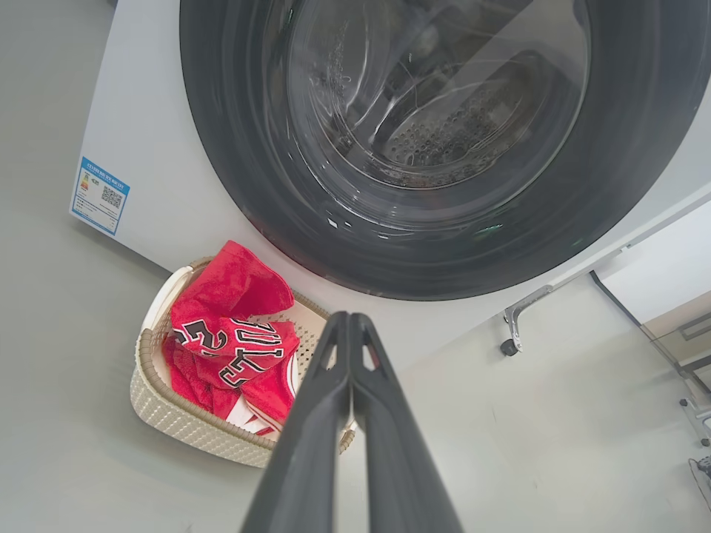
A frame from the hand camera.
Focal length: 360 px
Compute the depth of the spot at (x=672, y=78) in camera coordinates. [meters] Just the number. 0.270
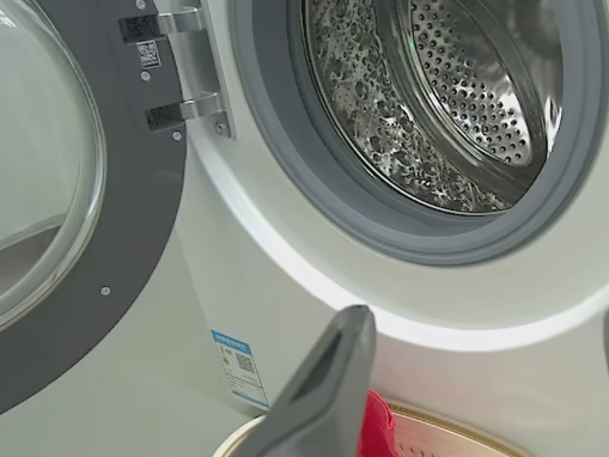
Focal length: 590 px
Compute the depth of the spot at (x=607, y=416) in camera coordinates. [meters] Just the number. 0.426
